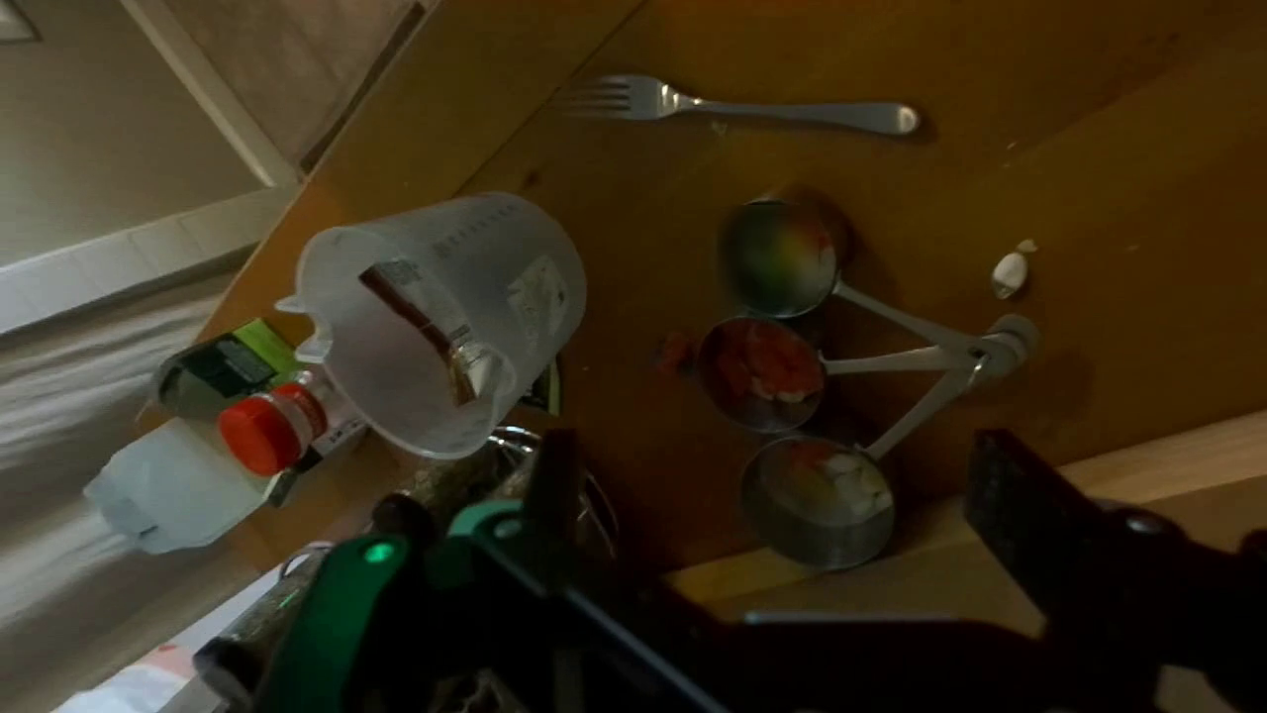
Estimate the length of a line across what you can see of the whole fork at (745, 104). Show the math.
Physical size ≈ 18.6 cm
Opposite edges: (564, 93), (919, 116)
Apparent size = sqrt((919 - 564)^2 + (116 - 93)^2) = 356 px
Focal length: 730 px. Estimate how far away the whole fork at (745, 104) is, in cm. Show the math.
Distance from the camera = focal length * physical size / apparent size = 730 * 18.6 / 356 = 38.1 cm
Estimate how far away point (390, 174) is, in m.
0.489
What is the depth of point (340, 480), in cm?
71.2
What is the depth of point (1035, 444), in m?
0.380
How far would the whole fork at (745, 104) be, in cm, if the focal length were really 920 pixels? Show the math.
Distance from the camera = focal length * physical size / apparent size = 920 * 18.6 / 356 = 48.1 cm
